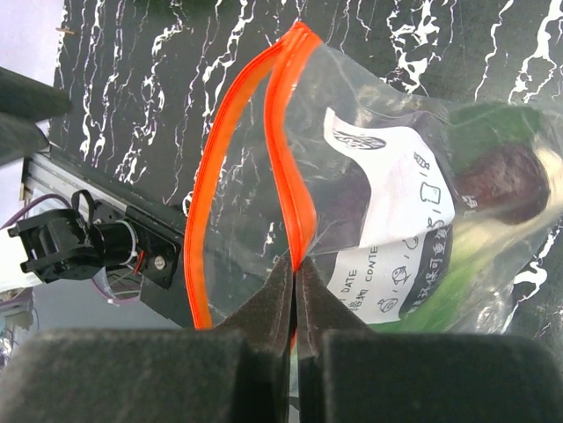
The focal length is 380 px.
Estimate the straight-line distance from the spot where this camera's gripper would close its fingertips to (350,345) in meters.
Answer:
0.115

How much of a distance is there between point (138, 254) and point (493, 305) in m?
0.463

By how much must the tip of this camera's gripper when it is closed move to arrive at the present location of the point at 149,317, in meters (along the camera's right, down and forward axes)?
(-0.200, 0.137, 0.425)

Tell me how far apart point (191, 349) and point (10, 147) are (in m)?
0.216

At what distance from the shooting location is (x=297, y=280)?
0.117 metres

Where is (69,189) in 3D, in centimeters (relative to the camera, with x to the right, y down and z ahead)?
(-36.4, -3.7, 67.3)

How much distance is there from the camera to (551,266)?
0.981ft

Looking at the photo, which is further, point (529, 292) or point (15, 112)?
point (529, 292)

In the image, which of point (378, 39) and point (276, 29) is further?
point (276, 29)

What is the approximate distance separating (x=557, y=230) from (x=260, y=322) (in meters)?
0.311

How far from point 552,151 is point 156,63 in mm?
487

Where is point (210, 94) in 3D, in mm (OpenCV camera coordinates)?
(-89, -147, 487)

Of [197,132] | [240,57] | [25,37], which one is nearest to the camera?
[240,57]

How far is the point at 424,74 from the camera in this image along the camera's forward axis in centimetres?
34.6

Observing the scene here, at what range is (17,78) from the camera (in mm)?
247

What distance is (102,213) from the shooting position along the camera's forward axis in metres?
0.615

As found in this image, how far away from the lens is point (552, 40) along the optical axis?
0.291 m

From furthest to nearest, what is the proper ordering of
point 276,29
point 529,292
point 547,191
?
point 276,29, point 529,292, point 547,191

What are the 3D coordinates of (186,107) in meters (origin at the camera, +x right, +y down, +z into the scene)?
(-0.126, -0.138, 0.511)

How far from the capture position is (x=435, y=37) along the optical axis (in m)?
0.339

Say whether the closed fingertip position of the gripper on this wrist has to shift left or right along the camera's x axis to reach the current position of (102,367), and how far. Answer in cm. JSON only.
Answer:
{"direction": "left", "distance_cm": 2.1}

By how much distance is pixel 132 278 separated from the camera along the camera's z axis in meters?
0.593

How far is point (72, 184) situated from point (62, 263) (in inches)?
10.10

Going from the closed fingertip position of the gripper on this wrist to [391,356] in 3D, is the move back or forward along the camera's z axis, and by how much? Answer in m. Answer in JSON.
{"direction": "back", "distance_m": 0.116}

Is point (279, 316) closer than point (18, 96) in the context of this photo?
Yes

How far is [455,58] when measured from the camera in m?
0.330
